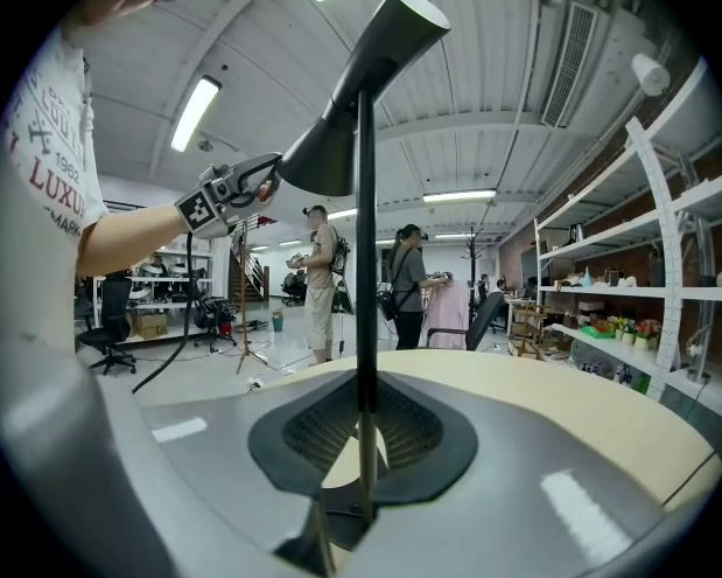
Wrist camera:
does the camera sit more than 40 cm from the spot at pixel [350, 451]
No
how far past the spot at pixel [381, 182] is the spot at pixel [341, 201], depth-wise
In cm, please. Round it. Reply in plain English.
by 76 cm
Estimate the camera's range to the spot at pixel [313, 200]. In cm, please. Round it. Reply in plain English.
It's 374 cm away.
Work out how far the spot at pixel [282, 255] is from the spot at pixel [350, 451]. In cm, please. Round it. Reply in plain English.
roughly 577 cm
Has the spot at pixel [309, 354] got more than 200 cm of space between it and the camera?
Yes
